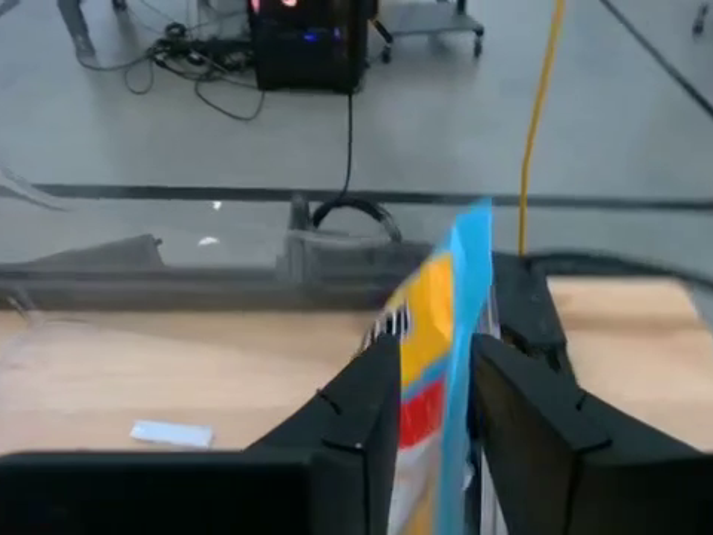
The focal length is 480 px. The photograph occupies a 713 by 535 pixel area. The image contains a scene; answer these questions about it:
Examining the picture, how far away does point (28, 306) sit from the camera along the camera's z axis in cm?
28.5

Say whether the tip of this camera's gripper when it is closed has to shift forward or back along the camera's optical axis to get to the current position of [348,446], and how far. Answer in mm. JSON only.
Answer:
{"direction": "back", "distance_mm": 49}

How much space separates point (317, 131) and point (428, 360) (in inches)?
77.48

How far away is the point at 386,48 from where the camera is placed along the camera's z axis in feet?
8.00

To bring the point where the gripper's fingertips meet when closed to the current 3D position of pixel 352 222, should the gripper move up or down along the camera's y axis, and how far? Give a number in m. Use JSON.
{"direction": "up", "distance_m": 0.164}

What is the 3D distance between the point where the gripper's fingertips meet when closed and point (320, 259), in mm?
177

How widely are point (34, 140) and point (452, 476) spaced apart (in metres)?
2.22

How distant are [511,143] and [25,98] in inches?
80.19

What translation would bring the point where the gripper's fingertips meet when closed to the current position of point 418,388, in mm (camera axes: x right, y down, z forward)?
(-2, 11, 13)

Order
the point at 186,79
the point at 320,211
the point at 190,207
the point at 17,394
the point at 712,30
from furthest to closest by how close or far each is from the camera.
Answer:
the point at 712,30 > the point at 186,79 > the point at 190,207 > the point at 320,211 > the point at 17,394

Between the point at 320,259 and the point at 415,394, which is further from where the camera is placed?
the point at 320,259

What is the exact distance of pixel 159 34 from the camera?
254.4cm

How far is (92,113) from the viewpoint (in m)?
2.02

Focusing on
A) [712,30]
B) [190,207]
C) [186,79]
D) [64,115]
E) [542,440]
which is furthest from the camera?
[712,30]

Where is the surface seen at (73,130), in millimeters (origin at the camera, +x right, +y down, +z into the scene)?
(-1098, -535, 1936)

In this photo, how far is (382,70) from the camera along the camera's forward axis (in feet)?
7.88

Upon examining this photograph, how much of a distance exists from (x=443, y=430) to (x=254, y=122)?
6.774 ft

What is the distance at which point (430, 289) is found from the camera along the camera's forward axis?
0.443 feet

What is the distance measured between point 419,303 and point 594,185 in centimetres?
194.3

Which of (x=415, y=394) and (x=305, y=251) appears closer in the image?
(x=415, y=394)

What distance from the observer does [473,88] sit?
2323 mm

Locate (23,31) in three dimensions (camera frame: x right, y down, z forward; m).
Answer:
(-1.668, -1.181, 2.512)

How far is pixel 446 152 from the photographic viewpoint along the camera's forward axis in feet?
6.34

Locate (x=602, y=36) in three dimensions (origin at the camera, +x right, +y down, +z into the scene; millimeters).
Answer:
(1512, -1419, 2850)

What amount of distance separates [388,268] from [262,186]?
151.9 cm

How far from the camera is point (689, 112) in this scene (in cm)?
224.9
